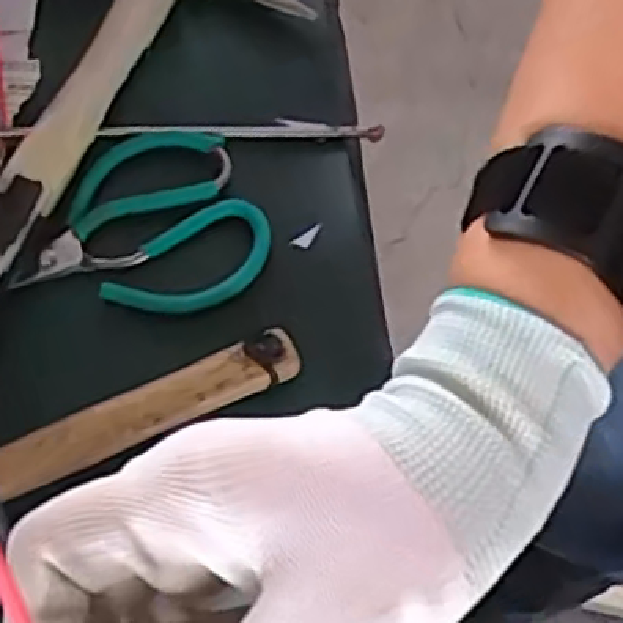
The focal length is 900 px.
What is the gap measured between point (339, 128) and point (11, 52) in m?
0.21

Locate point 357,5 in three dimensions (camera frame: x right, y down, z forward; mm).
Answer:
(88, -595, 1763)

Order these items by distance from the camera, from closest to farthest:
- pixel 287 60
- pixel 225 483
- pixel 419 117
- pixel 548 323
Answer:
1. pixel 225 483
2. pixel 548 323
3. pixel 287 60
4. pixel 419 117

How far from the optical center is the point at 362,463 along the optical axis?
0.22 meters

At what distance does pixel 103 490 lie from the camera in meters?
0.21

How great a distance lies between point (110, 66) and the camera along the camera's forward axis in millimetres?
524

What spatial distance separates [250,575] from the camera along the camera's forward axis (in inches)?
8.29

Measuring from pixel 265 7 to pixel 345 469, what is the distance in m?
0.44

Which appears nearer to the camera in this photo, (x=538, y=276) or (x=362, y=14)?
(x=538, y=276)

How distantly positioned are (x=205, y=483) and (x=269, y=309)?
10.77 inches

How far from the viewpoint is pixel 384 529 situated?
20.8 centimetres

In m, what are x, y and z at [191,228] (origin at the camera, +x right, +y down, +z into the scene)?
(-0.067, -0.046, 0.495)

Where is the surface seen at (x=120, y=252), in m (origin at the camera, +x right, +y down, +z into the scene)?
(-0.104, -0.032, 0.483)

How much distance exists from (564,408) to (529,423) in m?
0.01

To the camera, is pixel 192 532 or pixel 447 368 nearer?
pixel 192 532

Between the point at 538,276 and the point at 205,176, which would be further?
the point at 205,176

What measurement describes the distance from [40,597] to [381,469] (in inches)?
3.29

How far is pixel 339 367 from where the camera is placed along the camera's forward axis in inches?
18.41

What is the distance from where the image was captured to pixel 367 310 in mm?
491

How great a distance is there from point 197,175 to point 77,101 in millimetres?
82

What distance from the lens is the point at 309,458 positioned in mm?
215

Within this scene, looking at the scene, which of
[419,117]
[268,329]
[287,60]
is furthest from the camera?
[419,117]

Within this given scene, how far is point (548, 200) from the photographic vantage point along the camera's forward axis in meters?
0.25
